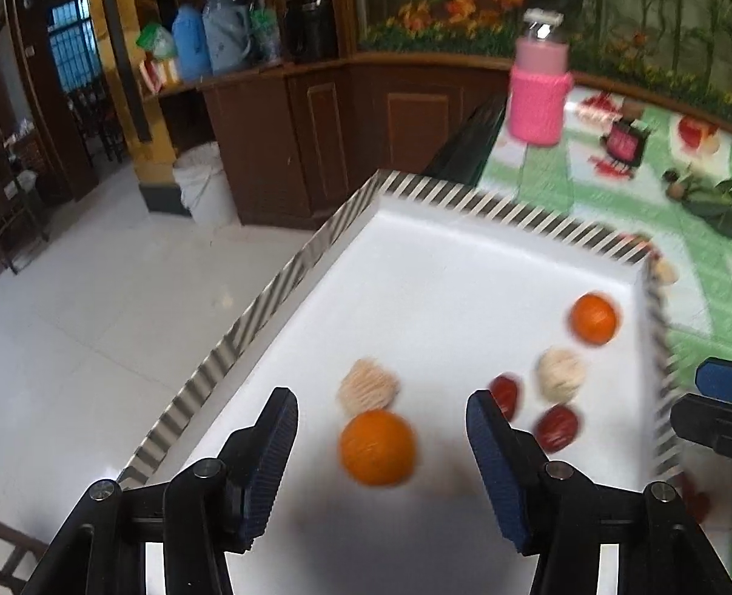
- Quick one: depth of the point at 420,357? No need to be exact. Reply in plain English.
- Looks like 0.2 meters.
- How far is the point at 683,350 from where the picture was taken? No need to be exact. Reply in plain English.
- Roughly 0.2 meters.
- Less than 0.9 meters from the camera: is that where the point at 185,292 is? Reply YES or NO.
- NO
- Distance of the point at 110,141 from the lens? No need to be exact. Reply in plain English.
- Maybe 3.0 meters.
- Need depth of the point at 255,56 from the camera. No need to be exact. Reply in plain English.
- Maybe 1.2 meters.
- hey which is further back, the white tray at pixel 446,277 or the point at 170,296
Reply in plain English.
- The point at 170,296 sits farther back.
- Is distance camera to the point at 147,141 smaller than 4 meters? Reply YES or NO.
- YES
- If you stretched a string from the white tray at pixel 446,277 straight to the point at 185,292, how long would it be? No need to be exact. Reply in plain English.
- It's about 1.4 meters.
